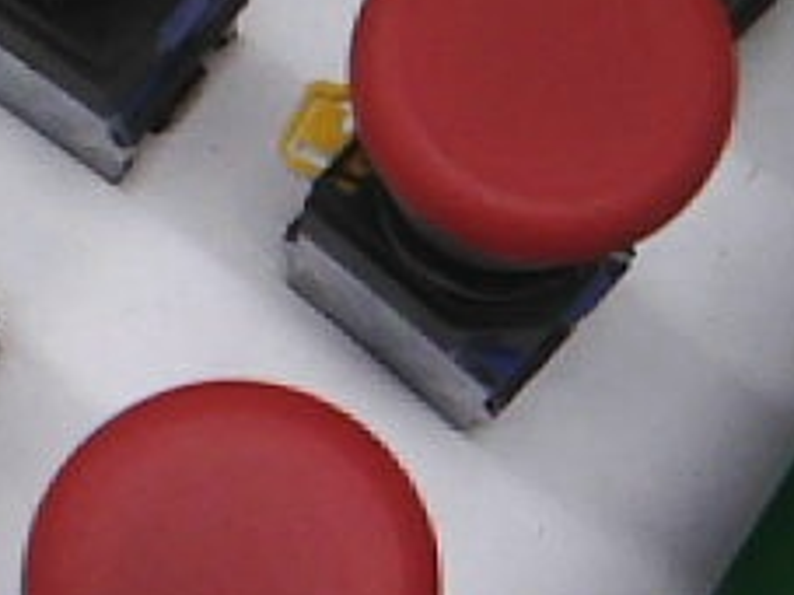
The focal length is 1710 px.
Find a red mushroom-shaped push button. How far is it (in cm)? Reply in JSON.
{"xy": [232, 551], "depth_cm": 15.6}
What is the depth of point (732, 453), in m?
0.238
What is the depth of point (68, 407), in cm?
23.4
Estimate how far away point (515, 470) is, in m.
0.235
